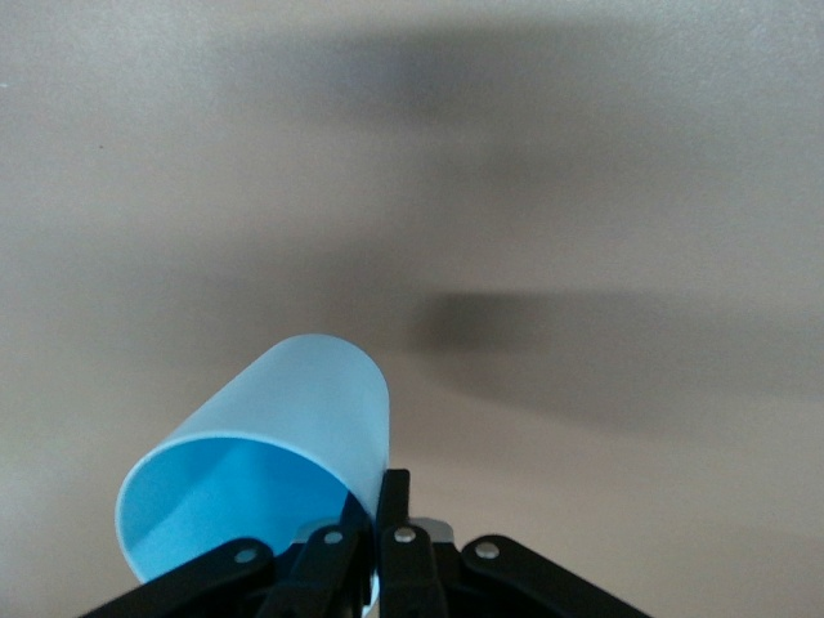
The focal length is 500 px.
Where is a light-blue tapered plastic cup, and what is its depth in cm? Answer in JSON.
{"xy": [264, 464], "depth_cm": 20.5}
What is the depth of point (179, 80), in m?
0.227
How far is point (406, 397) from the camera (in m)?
0.278
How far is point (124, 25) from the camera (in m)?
0.222
